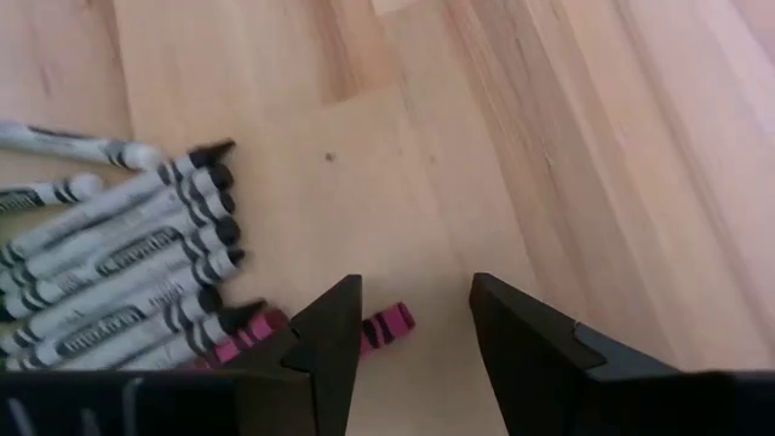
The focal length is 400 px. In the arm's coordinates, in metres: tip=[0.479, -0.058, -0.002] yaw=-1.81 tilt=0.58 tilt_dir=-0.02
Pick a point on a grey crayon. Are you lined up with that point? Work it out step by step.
Grey crayon: at (154, 258)
Where the gripper would land: (422, 287)
Error right in the picture ≈ -0.080 m
Error up in the picture ≈ 0.008 m
Picture right, in the arm's axes = (cos(yaw), sin(yaw)) = (cos(-1.81), sin(-1.81)) = (-0.237, -0.972)
Picture up, in the arm's axes = (-sin(yaw), cos(yaw)) = (0.972, -0.237)
Move = error right * picture right + error up * picture up = -0.080 * (-0.237, -0.972) + 0.008 * (0.972, -0.237) = (0.027, 0.076) m
Target = tip + move = (0.479, -0.058) + (0.027, 0.076) = (0.506, 0.018) m
Distance to move = sqrt(0.027^2 + 0.076^2) = 0.081 m
Lined up (within 0.02 m)? 0.081 >= 0.02, so no
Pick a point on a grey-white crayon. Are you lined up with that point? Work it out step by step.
Grey-white crayon: at (138, 188)
Where the gripper would land: (422, 287)
Error right in the picture ≈ -0.088 m
Error up in the picture ≈ 0.030 m
Picture right, in the arm's axes = (cos(yaw), sin(yaw)) = (cos(-1.81), sin(-1.81)) = (-0.237, -0.972)
Picture up, in the arm's axes = (-sin(yaw), cos(yaw)) = (0.972, -0.237)
Move = error right * picture right + error up * picture up = -0.088 * (-0.237, -0.972) + 0.030 * (0.972, -0.237) = (0.050, 0.078) m
Target = tip + move = (0.479, -0.058) + (0.050, 0.078) = (0.529, 0.020) m
Distance to move = sqrt(0.050^2 + 0.078^2) = 0.093 m
Lined up (within 0.02 m)? 0.093 >= 0.02, so no
